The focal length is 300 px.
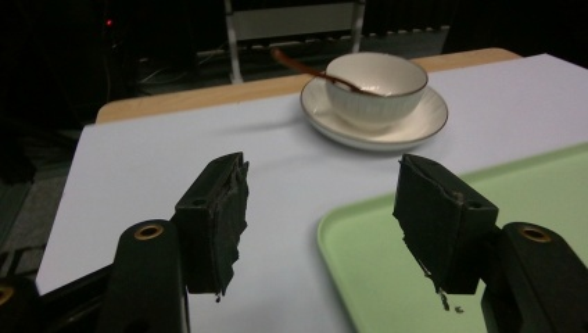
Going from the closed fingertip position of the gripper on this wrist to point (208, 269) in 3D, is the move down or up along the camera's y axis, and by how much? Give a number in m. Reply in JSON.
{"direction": "down", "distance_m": 0.018}

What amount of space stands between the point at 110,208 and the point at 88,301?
0.842 feet

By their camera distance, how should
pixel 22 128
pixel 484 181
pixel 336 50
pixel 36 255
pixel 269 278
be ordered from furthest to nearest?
pixel 336 50 > pixel 22 128 > pixel 36 255 > pixel 484 181 > pixel 269 278

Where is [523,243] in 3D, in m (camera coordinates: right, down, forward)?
(0.049, 0.016, 0.064)

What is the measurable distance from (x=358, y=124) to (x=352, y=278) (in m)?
0.18

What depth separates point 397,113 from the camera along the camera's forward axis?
0.32 metres

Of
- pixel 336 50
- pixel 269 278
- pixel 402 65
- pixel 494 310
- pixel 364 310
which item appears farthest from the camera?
pixel 336 50

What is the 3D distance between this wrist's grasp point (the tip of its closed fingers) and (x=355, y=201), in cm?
16.9

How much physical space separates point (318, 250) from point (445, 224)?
0.19 metres

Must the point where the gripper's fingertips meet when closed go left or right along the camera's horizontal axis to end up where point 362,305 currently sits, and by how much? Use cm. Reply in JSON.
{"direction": "right", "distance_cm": 4.0}

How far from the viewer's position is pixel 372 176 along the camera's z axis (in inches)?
12.62

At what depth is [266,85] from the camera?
20.38 inches

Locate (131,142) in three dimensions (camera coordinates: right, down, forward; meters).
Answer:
(-0.197, -0.030, 0.362)

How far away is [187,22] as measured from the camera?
1475 mm

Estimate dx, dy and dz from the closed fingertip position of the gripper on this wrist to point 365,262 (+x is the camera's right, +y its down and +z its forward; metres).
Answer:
(0.047, 0.070, 0.127)

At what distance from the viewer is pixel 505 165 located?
1.036 ft

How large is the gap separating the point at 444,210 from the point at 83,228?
0.30 metres

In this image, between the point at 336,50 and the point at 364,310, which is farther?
the point at 336,50

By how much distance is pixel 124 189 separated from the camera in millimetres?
304

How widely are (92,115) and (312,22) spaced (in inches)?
50.58

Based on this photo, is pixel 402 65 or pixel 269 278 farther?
pixel 402 65

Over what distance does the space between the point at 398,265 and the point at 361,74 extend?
248 millimetres

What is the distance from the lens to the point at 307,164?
13.17 inches

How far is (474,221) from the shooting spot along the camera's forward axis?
72mm

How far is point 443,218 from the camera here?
0.08 metres

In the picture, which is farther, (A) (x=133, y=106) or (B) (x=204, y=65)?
(B) (x=204, y=65)

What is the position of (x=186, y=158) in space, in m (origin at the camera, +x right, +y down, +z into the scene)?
(-0.122, -0.009, 0.340)
